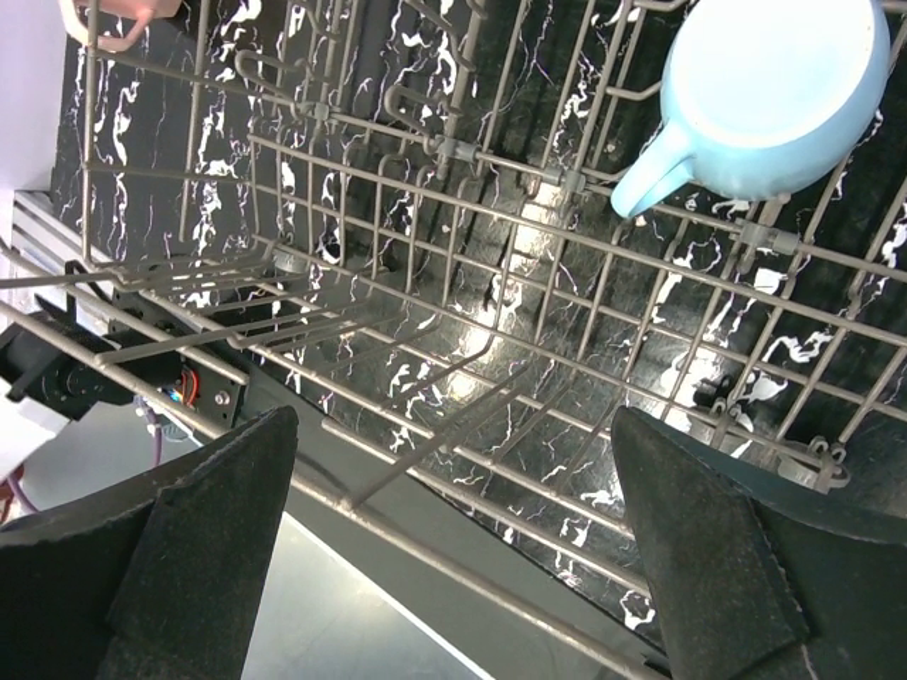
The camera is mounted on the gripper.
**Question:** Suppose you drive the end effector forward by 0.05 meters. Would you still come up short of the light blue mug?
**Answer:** Yes

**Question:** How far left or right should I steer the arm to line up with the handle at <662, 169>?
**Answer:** Right 0.081 meters

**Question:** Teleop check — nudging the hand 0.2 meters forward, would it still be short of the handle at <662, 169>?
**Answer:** No

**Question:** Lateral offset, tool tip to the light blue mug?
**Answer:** Right 0.103 meters

